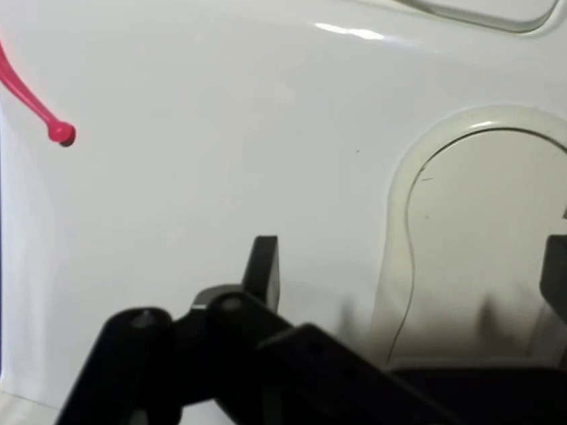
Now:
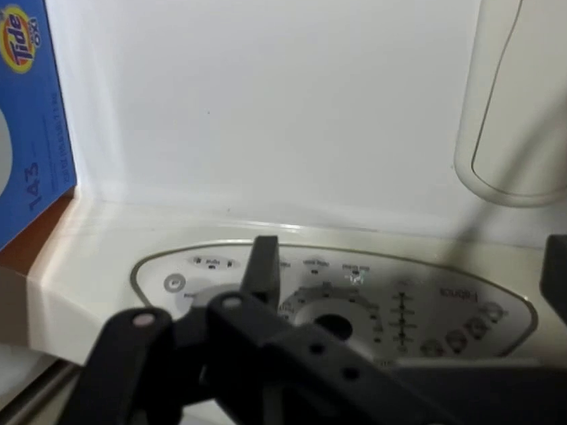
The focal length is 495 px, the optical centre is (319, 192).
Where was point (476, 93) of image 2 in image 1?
hidden
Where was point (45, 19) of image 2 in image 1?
out of view
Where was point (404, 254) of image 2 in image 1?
out of view
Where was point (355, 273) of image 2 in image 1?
out of view
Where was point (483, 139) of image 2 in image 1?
hidden
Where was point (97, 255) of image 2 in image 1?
out of view
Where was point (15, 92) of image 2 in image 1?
out of view
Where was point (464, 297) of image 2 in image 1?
out of view
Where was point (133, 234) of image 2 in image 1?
out of view
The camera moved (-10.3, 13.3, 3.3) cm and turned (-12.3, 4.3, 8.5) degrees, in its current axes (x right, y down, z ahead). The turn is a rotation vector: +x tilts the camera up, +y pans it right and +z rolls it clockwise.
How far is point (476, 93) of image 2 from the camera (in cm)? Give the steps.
Match in image 1: hidden, so can't triangulate
Depth by eye ≈ 41.0 cm
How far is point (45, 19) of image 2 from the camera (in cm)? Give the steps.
Match in image 1: out of view, so can't triangulate
Depth by eye ≈ 39.4 cm
